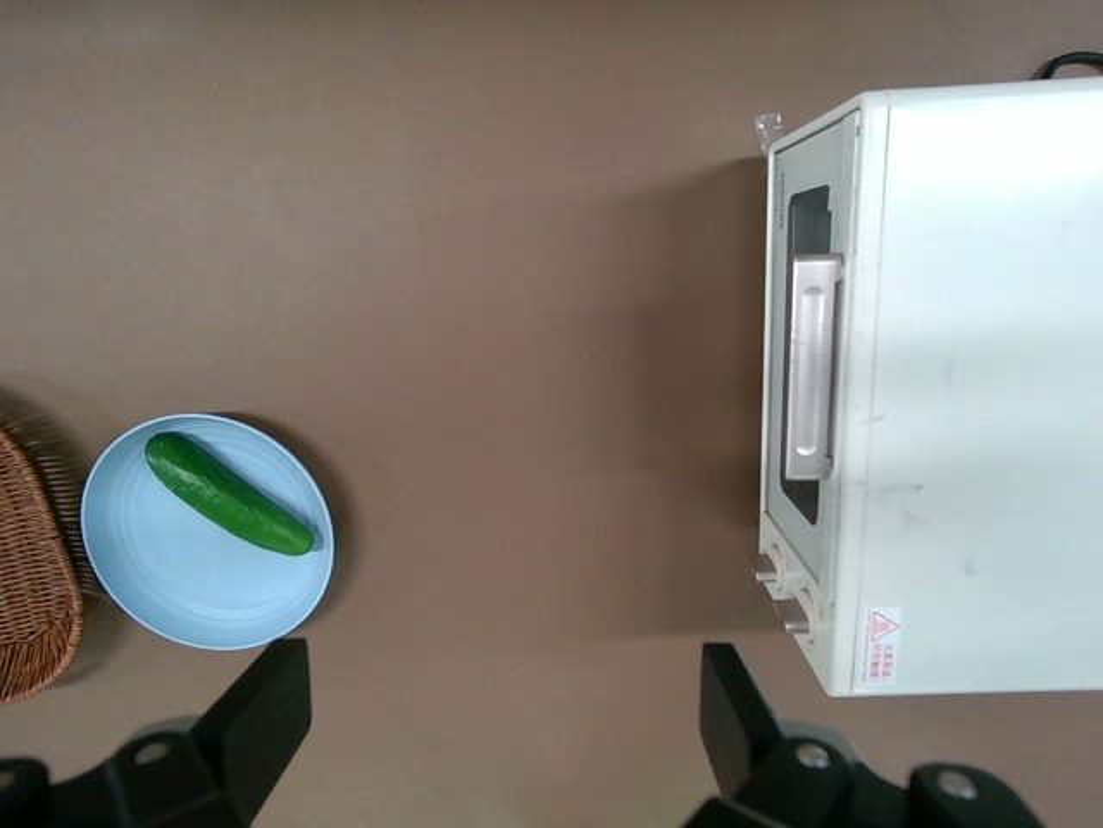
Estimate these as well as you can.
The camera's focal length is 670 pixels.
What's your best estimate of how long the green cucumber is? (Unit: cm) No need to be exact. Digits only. 16
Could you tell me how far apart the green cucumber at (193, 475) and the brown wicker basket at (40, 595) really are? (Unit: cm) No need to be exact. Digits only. 22
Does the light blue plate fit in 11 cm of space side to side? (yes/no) no
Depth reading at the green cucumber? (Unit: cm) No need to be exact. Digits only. 56
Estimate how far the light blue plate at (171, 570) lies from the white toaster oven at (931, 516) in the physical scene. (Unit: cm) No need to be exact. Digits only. 63
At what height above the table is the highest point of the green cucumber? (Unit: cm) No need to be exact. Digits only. 5
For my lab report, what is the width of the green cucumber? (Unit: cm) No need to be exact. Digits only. 4
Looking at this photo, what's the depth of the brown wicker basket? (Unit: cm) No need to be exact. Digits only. 61
